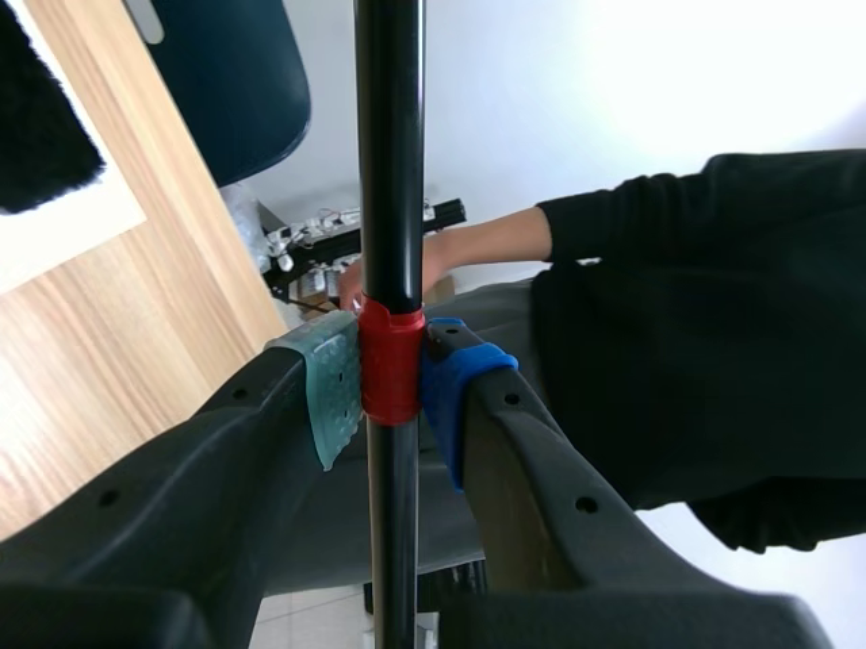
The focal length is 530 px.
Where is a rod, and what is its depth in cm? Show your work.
Pixel: (387, 204)
Edges: (359, 324), (424, 324)
Apparent size = 424 - 359 = 65 px
Real size ≈ 1.4 cm
Distance = focal length · real size / apparent size = 530 · 1.4 / 65 = 11.4 cm
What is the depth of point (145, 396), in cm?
39.6
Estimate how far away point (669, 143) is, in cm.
180.3
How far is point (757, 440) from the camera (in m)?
0.53
